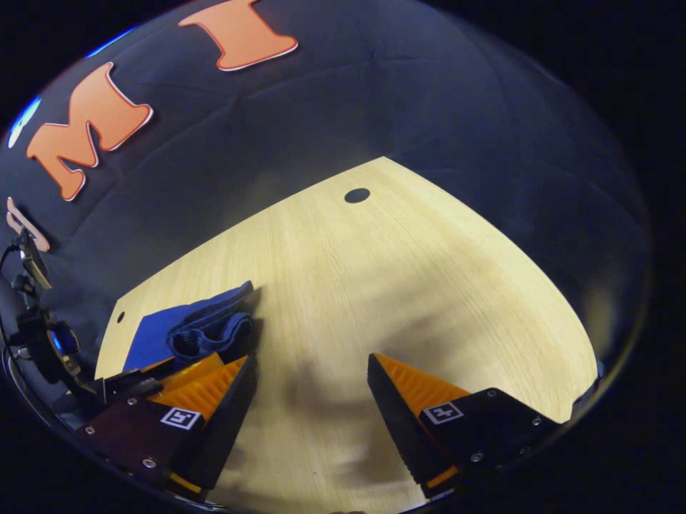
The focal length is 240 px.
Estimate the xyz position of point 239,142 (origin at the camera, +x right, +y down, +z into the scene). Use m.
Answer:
(-0.196, -0.265, 0.368)

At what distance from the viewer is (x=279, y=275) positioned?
35.2 cm

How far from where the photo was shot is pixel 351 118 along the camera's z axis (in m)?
0.40

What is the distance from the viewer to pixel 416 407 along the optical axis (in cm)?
7.9

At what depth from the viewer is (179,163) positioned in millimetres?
343

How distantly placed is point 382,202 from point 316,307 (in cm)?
23.4

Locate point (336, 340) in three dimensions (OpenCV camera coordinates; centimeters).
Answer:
(-0.4, 10.8, 24.7)

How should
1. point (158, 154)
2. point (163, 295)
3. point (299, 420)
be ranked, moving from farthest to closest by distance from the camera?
point (163, 295)
point (158, 154)
point (299, 420)

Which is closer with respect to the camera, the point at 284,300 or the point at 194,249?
the point at 284,300

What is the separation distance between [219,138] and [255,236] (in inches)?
9.94

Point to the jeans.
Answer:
(189, 328)

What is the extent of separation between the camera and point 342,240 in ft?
1.17

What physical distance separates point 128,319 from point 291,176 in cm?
68.0

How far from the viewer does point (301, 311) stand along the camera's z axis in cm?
29.0

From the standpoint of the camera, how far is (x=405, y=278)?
275 millimetres

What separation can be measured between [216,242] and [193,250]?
97mm

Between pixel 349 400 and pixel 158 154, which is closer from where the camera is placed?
pixel 349 400

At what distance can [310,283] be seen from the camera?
1.045 feet
